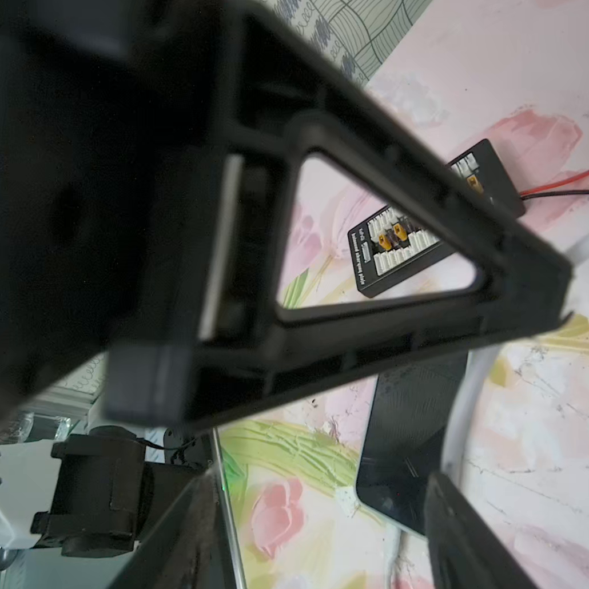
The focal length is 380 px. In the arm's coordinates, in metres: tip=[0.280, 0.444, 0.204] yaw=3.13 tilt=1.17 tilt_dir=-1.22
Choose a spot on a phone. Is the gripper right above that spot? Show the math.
Phone: pixel (413, 464)
Spot straight below the gripper: (525, 526)
Error right in the image ≈ -0.059 m
Error up in the image ≈ 0.034 m
Image right, in the arm's axes = (cos(yaw), sin(yaw)) = (cos(3.13), sin(3.13)) = (-1.000, 0.012)
Image up, in the arm's axes = (-sin(yaw), cos(yaw)) = (-0.012, -1.000)
Move = error right × image right + error up × image up = -0.059 × (-1.000, 0.012) + 0.034 × (-0.012, -1.000) = (0.059, -0.035) m
Goal = tip + move = (0.280, 0.444) + (0.059, -0.035) = (0.339, 0.409) m
Distance to move = √(0.059² + (-0.035)²) = 0.069 m
Lined up (within 0.02 m)? 0.069 ≥ 0.02, so no
